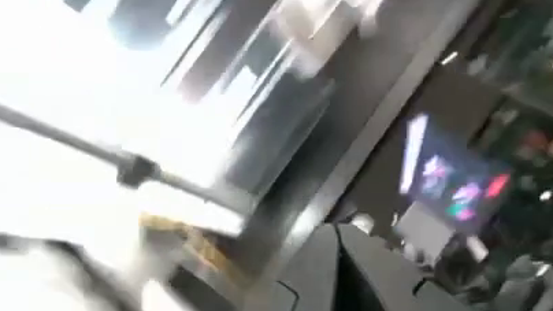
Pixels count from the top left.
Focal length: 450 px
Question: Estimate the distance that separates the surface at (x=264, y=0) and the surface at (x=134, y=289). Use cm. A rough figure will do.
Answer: I'd say 144 centimeters.

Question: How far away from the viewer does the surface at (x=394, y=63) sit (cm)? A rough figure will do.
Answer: Looks like 237 centimeters.

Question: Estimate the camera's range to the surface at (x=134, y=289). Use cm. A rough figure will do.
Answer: I'd say 184 centimeters.

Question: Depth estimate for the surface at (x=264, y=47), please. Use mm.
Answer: Estimated at 2210 millimeters.

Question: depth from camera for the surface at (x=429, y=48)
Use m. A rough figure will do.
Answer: Approximately 2.35 meters.

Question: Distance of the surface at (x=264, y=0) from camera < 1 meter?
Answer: No

